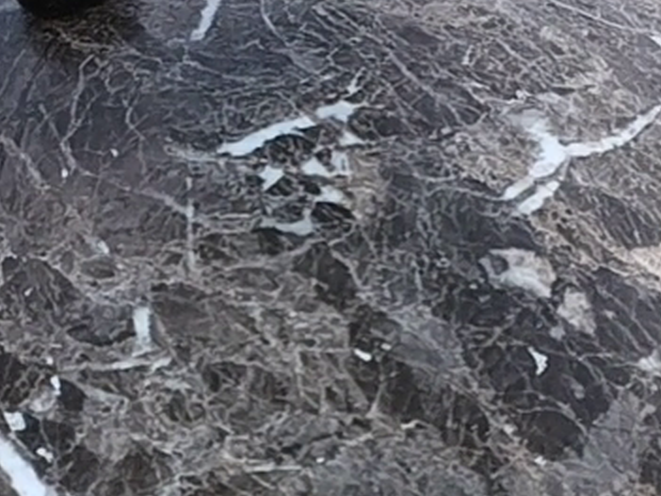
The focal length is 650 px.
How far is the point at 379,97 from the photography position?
0.174 metres

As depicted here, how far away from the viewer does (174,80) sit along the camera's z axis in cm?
18.0

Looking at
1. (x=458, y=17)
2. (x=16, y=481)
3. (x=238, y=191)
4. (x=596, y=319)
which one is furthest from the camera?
(x=458, y=17)

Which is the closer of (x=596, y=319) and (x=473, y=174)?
(x=596, y=319)

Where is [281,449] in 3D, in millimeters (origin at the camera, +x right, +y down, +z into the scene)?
(-9, 36, 113)

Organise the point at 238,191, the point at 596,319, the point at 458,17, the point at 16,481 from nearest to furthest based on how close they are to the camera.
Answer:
the point at 16,481 → the point at 596,319 → the point at 238,191 → the point at 458,17

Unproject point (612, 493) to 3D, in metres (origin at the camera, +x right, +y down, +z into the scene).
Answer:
(0.052, 0.045, 0.106)

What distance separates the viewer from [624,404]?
117 mm

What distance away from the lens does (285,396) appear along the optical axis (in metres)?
0.120

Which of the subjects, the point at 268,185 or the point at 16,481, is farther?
the point at 268,185

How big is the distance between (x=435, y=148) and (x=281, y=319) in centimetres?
6.3

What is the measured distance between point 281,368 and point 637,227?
92 millimetres

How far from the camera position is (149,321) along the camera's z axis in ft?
0.426

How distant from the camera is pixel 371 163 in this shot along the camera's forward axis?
0.158 m

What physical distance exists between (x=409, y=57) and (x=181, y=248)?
0.092 m

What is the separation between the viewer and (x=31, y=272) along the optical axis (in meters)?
0.138

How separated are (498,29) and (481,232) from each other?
88mm

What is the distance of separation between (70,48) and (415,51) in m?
0.111

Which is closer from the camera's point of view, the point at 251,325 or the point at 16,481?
the point at 16,481

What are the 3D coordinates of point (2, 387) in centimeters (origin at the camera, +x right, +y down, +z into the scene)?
(-6.8, 2.8, 12.0)

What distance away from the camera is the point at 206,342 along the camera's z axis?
12.7 centimetres

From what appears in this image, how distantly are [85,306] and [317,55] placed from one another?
3.96 inches

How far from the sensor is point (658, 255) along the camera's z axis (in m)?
0.140
